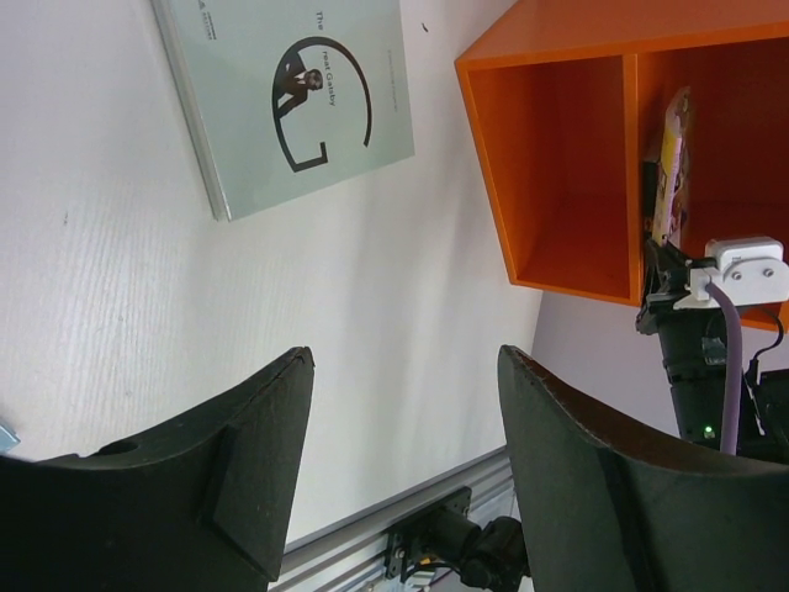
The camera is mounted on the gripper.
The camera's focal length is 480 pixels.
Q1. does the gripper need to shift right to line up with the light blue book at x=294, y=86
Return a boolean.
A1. false

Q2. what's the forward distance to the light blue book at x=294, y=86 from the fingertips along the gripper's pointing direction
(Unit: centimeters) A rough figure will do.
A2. 26cm more.

